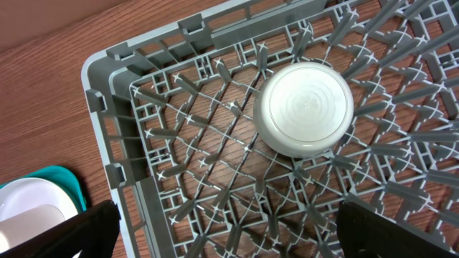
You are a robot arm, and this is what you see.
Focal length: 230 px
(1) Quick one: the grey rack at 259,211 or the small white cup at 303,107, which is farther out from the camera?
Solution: The grey rack
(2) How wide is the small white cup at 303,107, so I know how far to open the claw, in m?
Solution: Roughly 0.111 m
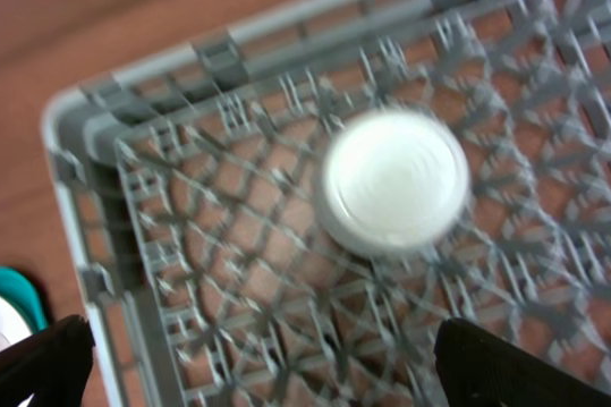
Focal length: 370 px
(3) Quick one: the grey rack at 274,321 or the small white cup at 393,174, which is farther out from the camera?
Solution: The grey rack
